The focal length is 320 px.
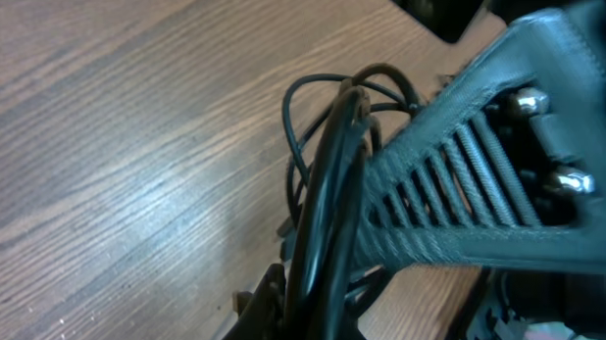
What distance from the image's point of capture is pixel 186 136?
1.045 feet

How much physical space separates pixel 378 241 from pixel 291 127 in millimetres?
289

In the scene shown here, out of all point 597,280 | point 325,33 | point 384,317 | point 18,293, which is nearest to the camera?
point 18,293

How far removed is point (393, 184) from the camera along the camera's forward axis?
0.089 meters

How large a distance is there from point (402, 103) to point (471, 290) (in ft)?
0.854

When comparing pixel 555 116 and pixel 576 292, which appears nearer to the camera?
pixel 555 116

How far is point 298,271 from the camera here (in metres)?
0.070

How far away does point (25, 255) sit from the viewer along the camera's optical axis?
0.243 metres

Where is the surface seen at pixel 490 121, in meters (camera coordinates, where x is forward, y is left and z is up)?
(0.082, -0.049, 0.013)

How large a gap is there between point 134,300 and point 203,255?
0.064 m

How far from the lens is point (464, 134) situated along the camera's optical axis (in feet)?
0.269

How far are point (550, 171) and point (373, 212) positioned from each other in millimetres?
44

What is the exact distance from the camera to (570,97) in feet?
0.239

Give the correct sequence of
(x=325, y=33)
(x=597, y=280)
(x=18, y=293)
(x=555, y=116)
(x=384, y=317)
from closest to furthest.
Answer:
(x=555, y=116)
(x=18, y=293)
(x=597, y=280)
(x=384, y=317)
(x=325, y=33)

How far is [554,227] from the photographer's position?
0.241 feet

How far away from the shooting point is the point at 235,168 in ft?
1.076

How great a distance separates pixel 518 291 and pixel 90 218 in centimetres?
43.6

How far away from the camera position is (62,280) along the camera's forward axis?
0.246 m

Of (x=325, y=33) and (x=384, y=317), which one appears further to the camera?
(x=325, y=33)

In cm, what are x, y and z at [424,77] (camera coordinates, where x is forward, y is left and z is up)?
(48.6, -18.5, 14.1)

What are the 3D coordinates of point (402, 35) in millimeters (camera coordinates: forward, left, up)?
(496, -156, 210)

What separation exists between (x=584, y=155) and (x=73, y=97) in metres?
0.356

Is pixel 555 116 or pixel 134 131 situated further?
pixel 134 131
